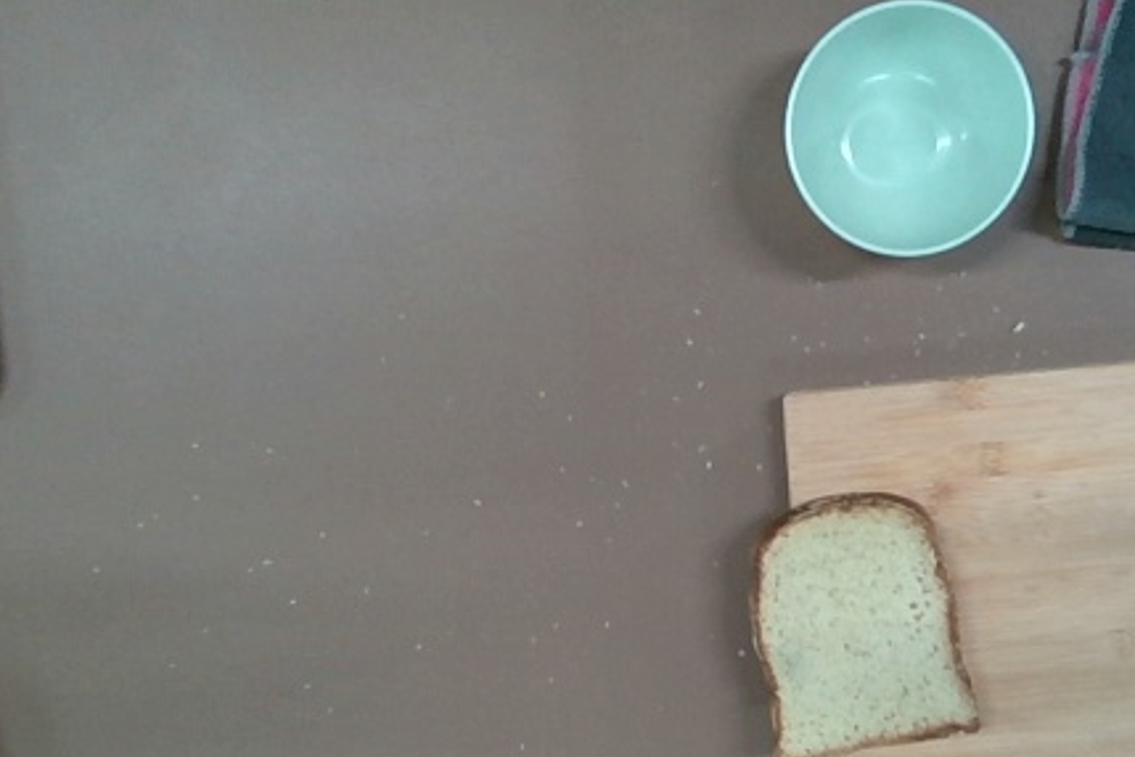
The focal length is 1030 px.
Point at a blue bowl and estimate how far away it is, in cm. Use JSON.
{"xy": [908, 104], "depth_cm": 52.5}
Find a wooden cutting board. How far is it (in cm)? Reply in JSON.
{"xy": [1072, 520], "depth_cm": 56.1}
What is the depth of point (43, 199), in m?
0.55
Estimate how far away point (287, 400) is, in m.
0.57
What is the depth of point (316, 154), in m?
0.55
